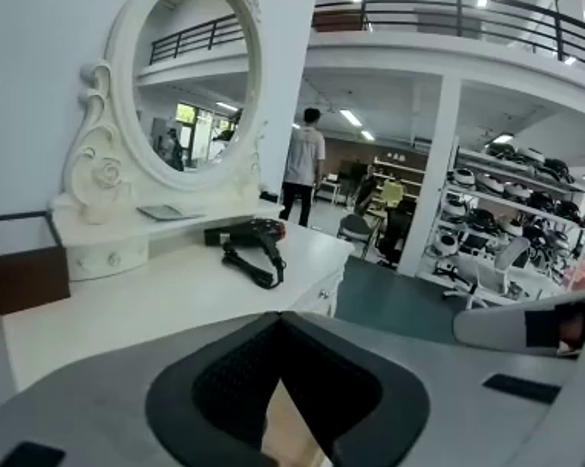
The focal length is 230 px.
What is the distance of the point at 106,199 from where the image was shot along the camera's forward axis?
41.6 cm

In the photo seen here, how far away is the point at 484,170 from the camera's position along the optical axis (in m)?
2.281

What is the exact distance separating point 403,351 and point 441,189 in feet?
9.083

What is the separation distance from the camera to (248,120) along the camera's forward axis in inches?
29.08

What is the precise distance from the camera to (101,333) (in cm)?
26.7

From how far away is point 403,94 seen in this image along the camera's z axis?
121.77 inches

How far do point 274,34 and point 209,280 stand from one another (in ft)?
3.005

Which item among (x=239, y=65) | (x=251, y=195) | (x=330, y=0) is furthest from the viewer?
(x=330, y=0)

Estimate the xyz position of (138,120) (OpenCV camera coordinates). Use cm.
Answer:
(-36.6, -26.4, 44.2)

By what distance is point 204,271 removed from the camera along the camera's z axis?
0.506m

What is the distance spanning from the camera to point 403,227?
2.810m

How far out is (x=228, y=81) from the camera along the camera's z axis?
64.1cm

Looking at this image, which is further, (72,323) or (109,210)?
(109,210)

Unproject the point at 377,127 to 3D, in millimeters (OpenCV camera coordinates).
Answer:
(1766, -2105, 4308)

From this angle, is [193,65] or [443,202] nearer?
[193,65]

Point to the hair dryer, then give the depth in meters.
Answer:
(250, 236), 0.631 meters

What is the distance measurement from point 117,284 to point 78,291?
72 mm

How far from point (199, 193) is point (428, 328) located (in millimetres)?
1928
